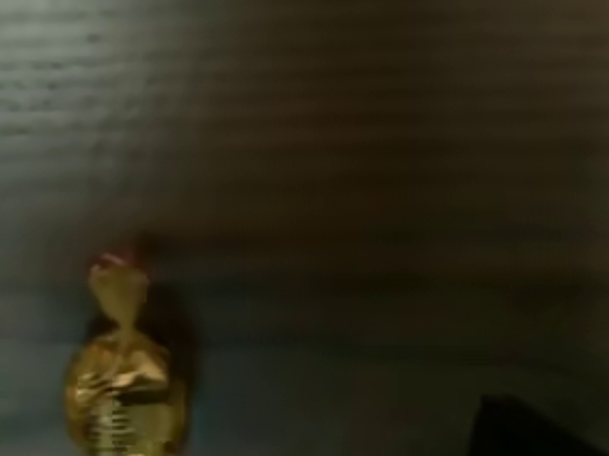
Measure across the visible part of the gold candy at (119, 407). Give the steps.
Physical size ~ 2.0 cm
Endpoints: (65, 407), (186, 407)
Size in pixels = 186 - 65 = 121 px
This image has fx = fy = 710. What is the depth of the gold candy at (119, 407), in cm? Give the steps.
Distance from the camera = focal length * physical size / size in pixels = 710 * 2.0 / 121 = 11.7 cm
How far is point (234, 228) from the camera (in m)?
0.124
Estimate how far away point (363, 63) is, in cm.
11.8
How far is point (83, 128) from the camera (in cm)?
12.1
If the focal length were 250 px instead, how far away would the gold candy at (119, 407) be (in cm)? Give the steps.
Distance from the camera = focal length * physical size / size in pixels = 250 * 2.0 / 121 = 4.1 cm
